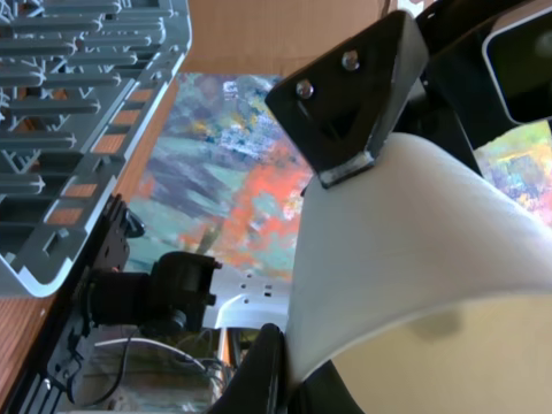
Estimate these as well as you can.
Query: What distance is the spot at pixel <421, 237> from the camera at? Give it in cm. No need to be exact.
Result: 7 cm.
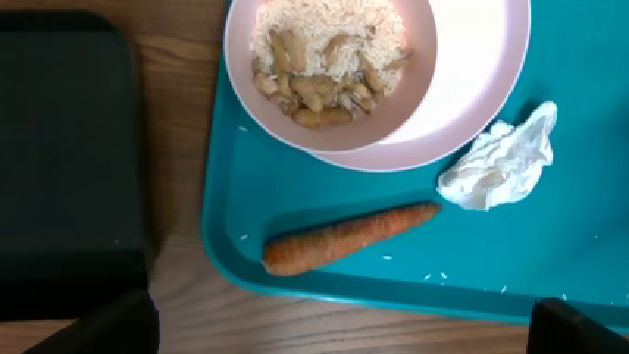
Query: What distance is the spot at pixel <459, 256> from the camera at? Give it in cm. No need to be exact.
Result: 35 cm.
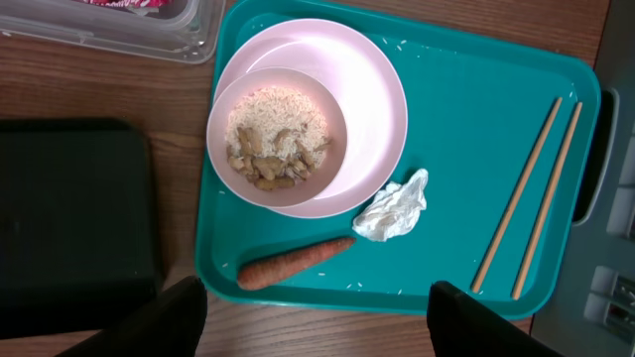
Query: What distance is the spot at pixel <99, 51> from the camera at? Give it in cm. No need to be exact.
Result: 29 cm.
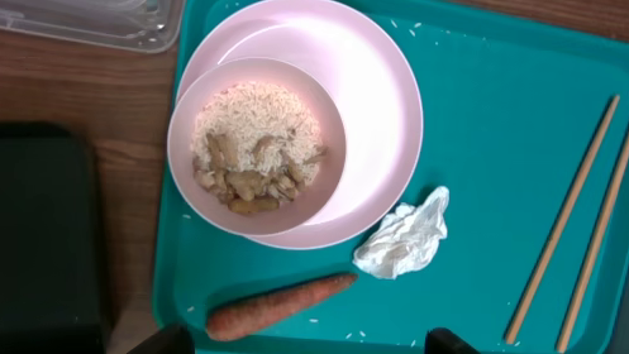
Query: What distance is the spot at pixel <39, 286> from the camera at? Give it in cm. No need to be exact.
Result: 31 cm.
